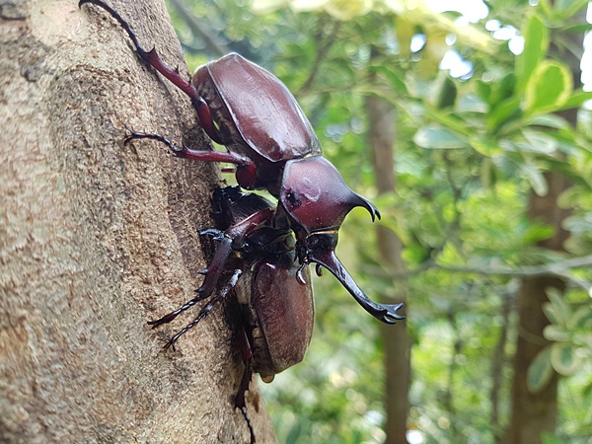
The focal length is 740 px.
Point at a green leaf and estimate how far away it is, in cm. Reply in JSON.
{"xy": [531, 49], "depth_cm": 49.1}
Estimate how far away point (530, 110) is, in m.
0.505
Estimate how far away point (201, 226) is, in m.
0.336
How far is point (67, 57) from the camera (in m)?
0.289
